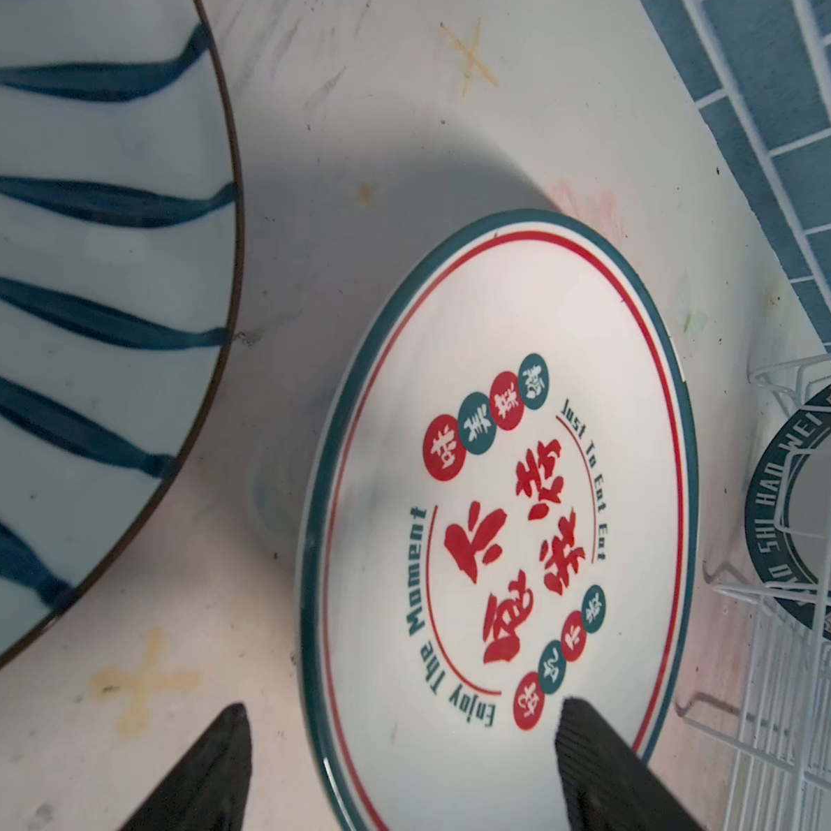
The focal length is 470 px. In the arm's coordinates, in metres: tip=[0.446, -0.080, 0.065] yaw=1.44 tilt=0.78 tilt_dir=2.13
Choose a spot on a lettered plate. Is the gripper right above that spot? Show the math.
Lettered plate: pixel (498, 553)
Going straight down, the gripper lands at: (332, 674)
Offset right in the image ~ 0.075 m
Offset up in the image ~ 0.016 m
Image right, in the arm's axes = (cos(yaw), sin(yaw)) = (cos(1.44), sin(1.44)) = (0.130, 0.991)
Image up, in the arm's axes = (-sin(yaw), cos(yaw)) = (-0.991, 0.130)
Move = offset right * image right + offset up * image up = 0.075 * (0.130, 0.991) + 0.016 * (-0.991, 0.130) = (-0.006, 0.076) m
Target = tip + move = (0.446, -0.080) + (-0.006, 0.076) = (0.440, -0.004) m
Distance to move = sqrt((-0.006)**2 + 0.076**2) = 0.076 m
Lined up (within 0.02 m)? 0.076 >= 0.02, so no
